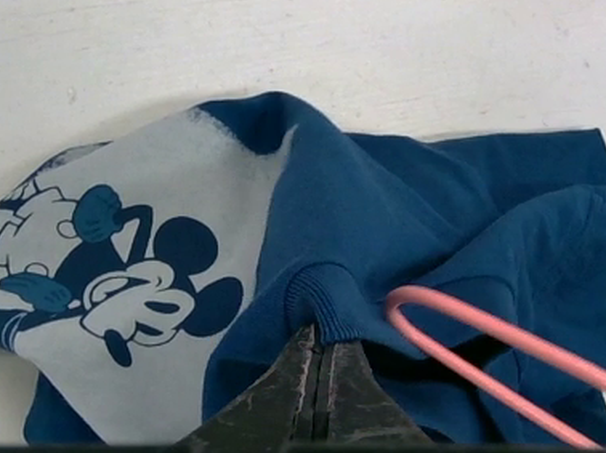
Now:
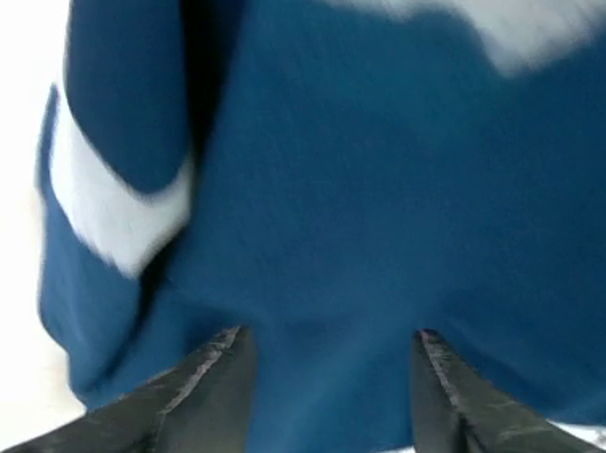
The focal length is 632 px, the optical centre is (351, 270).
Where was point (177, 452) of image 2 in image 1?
on the gripper
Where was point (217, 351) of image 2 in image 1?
on the gripper
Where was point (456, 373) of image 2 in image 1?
on the gripper
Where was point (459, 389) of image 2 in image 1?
on the gripper
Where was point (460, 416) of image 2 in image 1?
on the gripper
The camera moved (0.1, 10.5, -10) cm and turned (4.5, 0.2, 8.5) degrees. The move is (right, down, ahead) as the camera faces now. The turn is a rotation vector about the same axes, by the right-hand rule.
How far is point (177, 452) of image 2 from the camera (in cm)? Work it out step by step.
In image 1: it moves with the camera, so can't triangulate
Depth by eye ≈ 9.2 cm
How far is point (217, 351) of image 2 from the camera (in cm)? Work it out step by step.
In image 1: it moves with the camera, so can't triangulate
Depth by eye ≈ 12.6 cm
